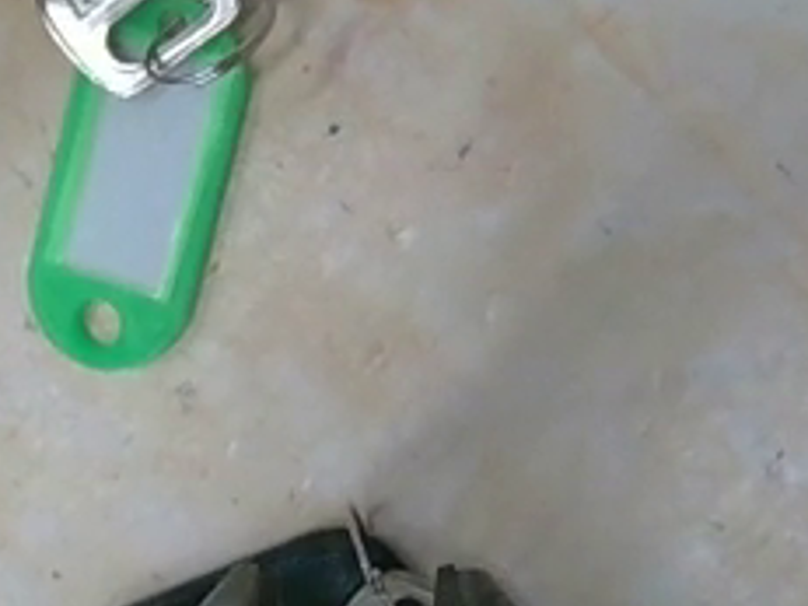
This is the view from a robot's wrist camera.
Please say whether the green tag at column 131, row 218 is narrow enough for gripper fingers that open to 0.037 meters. yep
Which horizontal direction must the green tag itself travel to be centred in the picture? right
